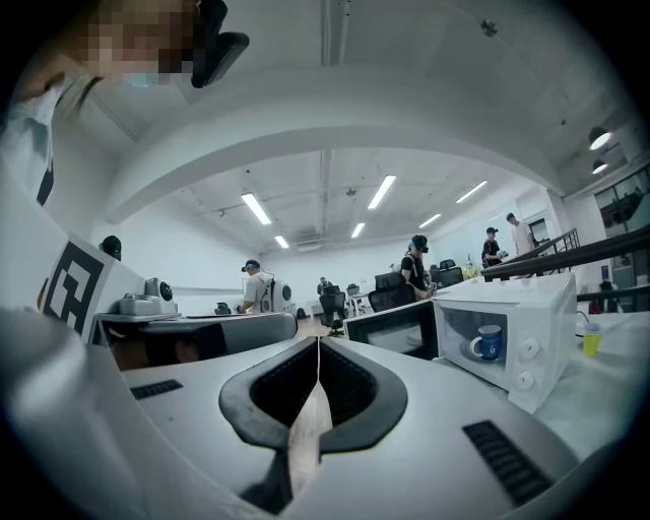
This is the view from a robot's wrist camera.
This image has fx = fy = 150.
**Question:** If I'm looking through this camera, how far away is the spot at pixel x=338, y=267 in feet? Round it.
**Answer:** 18 ft.

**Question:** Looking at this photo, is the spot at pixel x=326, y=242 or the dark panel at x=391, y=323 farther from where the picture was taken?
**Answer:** The spot at pixel x=326, y=242.

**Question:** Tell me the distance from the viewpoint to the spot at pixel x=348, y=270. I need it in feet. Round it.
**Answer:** 18 ft.

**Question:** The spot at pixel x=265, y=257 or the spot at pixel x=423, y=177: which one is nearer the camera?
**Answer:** The spot at pixel x=423, y=177.

